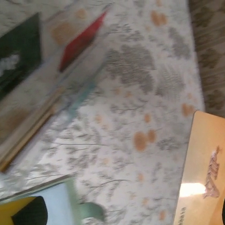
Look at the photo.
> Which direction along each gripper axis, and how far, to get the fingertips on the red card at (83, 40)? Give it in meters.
left by 0.055 m, up by 0.059 m, forward by 0.183 m
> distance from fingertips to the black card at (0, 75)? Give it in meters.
0.132 m
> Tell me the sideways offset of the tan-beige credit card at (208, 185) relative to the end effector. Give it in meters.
right by 0.046 m
